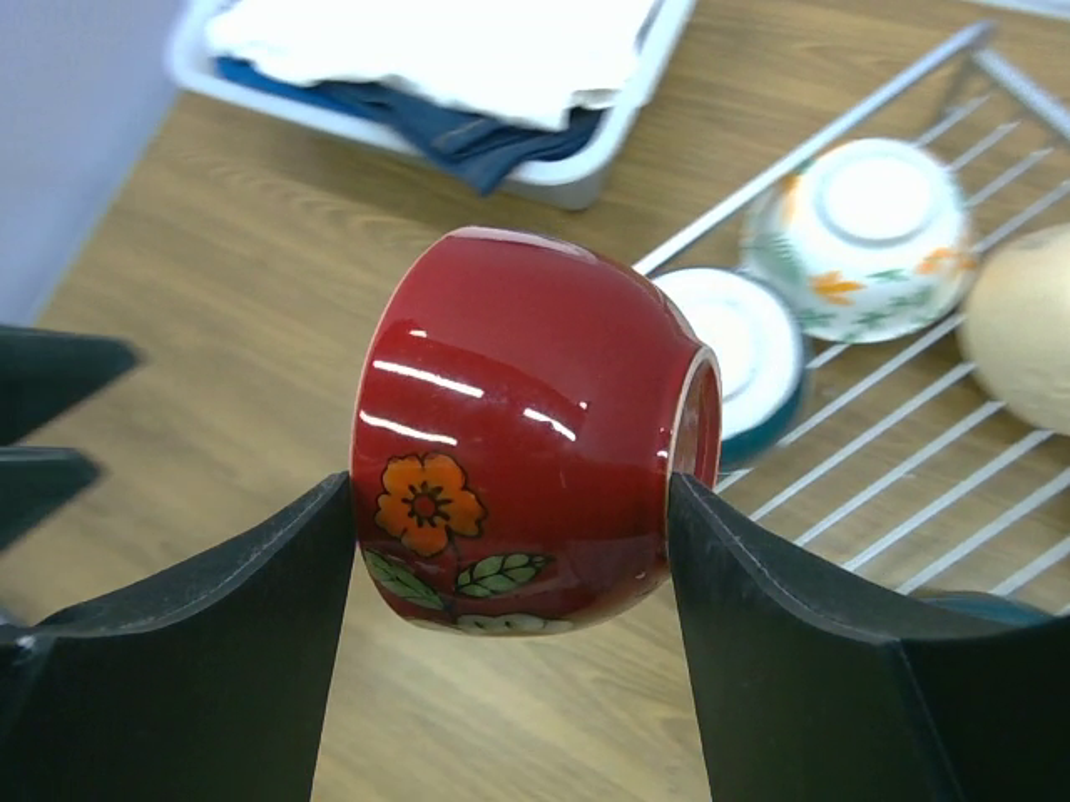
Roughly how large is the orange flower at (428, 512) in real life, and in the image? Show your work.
Real span ≈ 2.1 cm
Edges: (403, 458), (444, 546)
Span in pixels = √((444 − 403)² + (546 − 458)²) = 97 px
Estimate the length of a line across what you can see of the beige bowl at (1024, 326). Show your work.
Real span ≈ 8.8 cm
Edges: (1013, 241), (1013, 413)
Span in pixels = 413 − 241 = 172 px
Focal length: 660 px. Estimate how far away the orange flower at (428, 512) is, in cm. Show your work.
Distance from the camera = focal length × real span / span in pixels = 660 × 2.1 / 97 = 14.3 cm
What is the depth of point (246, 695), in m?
0.092
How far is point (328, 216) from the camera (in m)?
0.524
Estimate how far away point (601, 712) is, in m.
0.384
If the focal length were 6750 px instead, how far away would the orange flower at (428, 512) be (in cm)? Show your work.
Distance from the camera = focal length × real span / span in pixels = 6750 × 2.1 / 97 = 146.1 cm
